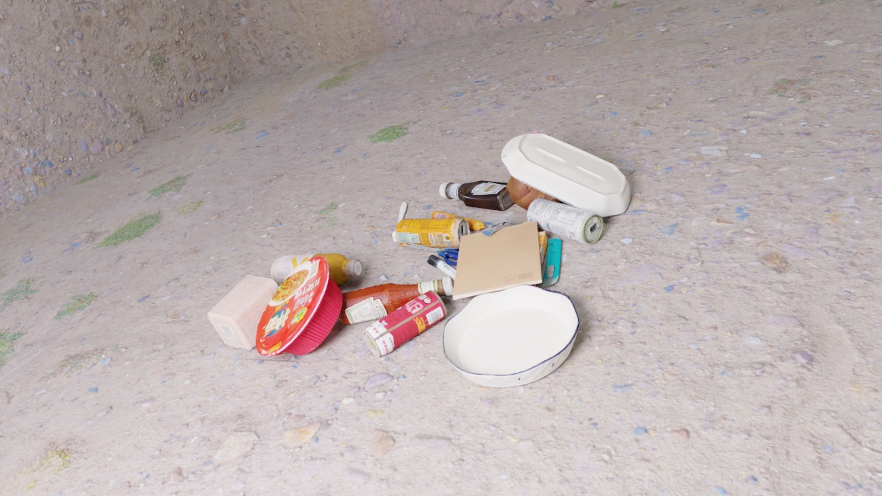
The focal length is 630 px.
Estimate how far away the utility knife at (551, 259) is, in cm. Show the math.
Edge pixels: (556, 237), (549, 286)
True size parallel to the image plane: about 8.6 cm
Size in pixels = sqrt((556 - 549)^2 + (286 - 237)^2) = 49 px
Depth = focal length * true size / size in pixels = 630 * 8.6 / 49 = 110.6 cm
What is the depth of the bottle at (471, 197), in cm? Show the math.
Edge pixels: (438, 192), (511, 199)
True size parallel to the image plane: about 16.2 cm
Size in pixels = sqrt((511 - 438)^2 + (199 - 192)^2) = 73 px
Depth = focal length * true size / size in pixels = 630 * 16.2 / 73 = 139.8 cm
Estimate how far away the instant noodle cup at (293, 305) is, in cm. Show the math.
Edge pixels: (324, 258), (261, 356)
True size parallel to the image plane: about 19.7 cm
Size in pixels = sqrt((324 - 261)^2 + (356 - 258)^2) = 117 px
Depth = focal length * true size / size in pixels = 630 * 19.7 / 117 = 106.1 cm
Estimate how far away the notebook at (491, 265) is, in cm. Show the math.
Edge pixels: (456, 269), (541, 253)
True size parallel to the image plane: about 15.2 cm
Size in pixels = sqrt((541 - 456)^2 + (269 - 253)^2) = 86 px
Depth = focal length * true size / size in pixels = 630 * 15.2 / 86 = 111.3 cm
